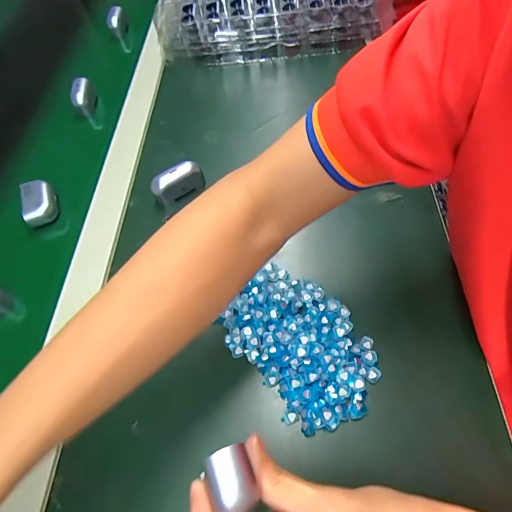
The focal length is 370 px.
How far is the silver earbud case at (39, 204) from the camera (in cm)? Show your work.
Edge pixels: (37, 179), (37, 227)
True size ≈ 5.5 cm
Apparent size = 227 - 179 = 48 px
Distance from the camera = focal length · true size / apparent size = 370 · 5.5 / 48 = 42.4 cm
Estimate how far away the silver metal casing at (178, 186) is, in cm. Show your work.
Edge pixels: (152, 194), (201, 170)
True size ≈ 6.1 cm
Apparent size = √((201 - 152)² + (194 - 170)²) = 55 px
Distance from the camera = focal length · true size / apparent size = 370 · 6.1 / 55 = 41.0 cm
